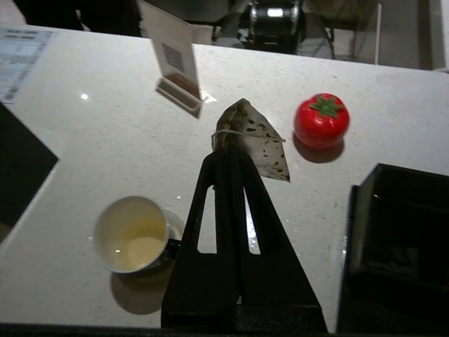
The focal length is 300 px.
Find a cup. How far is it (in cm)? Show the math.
Location: (130, 239)
Edge pixels: (94, 244), (166, 223)
Span in pixels = sqrt((166 - 94)^2 + (244 - 223)^2) = 75 px
True span ≈ 8.4 cm
Distance = focal length * true span / span in pixels = 300 * 8.4 / 75 = 33.6 cm
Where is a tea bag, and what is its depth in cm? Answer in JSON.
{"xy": [251, 140], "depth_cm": 14.2}
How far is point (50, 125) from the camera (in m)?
0.516
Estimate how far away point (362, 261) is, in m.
0.318
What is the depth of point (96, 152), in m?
0.482
